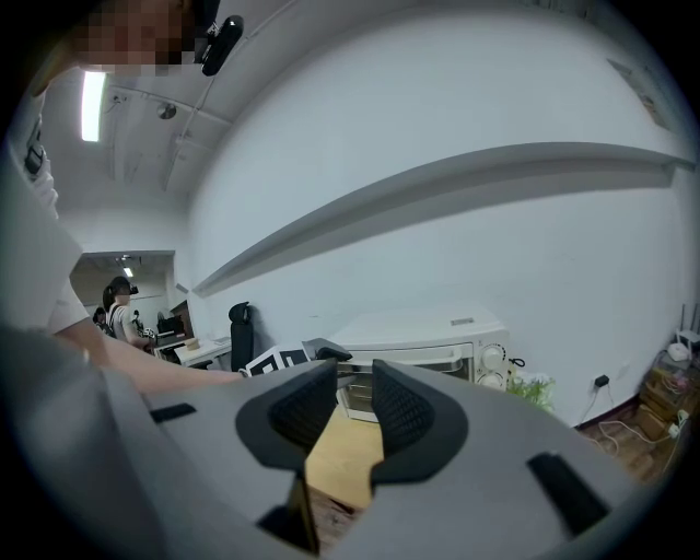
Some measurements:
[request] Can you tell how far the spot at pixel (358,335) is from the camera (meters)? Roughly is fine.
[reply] Roughly 0.43 meters
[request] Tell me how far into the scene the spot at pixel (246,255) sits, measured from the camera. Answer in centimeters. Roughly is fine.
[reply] Roughly 110 centimeters
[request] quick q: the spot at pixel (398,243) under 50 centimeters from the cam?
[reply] No
